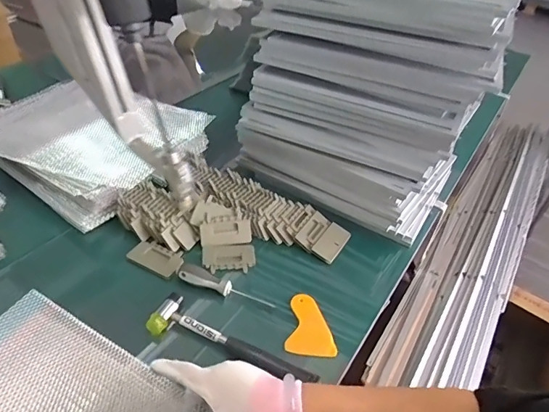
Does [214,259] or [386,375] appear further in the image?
[386,375]

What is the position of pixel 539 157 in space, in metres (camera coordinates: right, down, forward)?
(0.808, -0.149, 1.275)

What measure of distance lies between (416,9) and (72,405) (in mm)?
633

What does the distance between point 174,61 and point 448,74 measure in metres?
1.384

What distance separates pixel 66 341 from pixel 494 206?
998 mm

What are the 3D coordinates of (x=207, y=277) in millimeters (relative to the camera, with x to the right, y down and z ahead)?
(-101, 107, 628)

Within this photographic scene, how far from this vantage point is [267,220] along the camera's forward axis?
72.1 cm

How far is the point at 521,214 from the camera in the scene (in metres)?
1.056

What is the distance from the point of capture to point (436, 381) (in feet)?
2.924

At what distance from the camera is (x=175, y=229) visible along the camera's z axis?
0.686 metres

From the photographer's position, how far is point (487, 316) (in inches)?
33.99

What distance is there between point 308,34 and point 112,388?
1.793ft

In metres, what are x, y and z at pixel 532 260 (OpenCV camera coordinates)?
(0.875, 0.186, 1.415)

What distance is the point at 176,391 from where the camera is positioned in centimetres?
47.4

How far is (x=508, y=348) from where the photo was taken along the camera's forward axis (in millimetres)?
1107

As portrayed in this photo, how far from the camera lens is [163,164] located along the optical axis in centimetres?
30.0

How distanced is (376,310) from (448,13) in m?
0.567

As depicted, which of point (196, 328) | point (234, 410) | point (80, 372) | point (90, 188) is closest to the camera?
point (234, 410)

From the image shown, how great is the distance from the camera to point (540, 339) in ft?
3.495

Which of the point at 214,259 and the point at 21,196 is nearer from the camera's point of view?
the point at 214,259

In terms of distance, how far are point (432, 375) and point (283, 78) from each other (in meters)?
0.691

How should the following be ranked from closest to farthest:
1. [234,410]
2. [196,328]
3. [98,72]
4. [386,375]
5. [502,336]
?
1. [98,72]
2. [234,410]
3. [196,328]
4. [386,375]
5. [502,336]

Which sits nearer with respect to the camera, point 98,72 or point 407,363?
point 98,72
